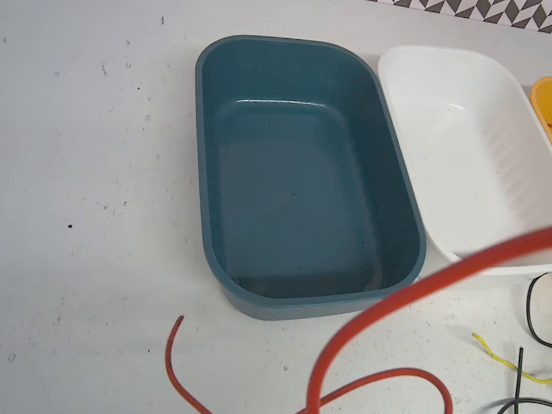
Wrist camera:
- the spot at (331, 405) range from camera: 29.0 centimeters.
- range to the spot at (534, 386): 31.8 centimeters.
- closer: the spot at (36, 327) or the spot at (353, 23): The spot at (36, 327).
- greater camera distance (the spot at (366, 258), the spot at (469, 87)): The spot at (469, 87).
- Euclidean the spot at (534, 386)–the spot at (331, 405): 18.2 centimeters.
- range the spot at (469, 87) to the spot at (239, 210): 30.0 centimeters.
- line length the spot at (366, 258) to the spot at (353, 23): 34.4 centimeters.
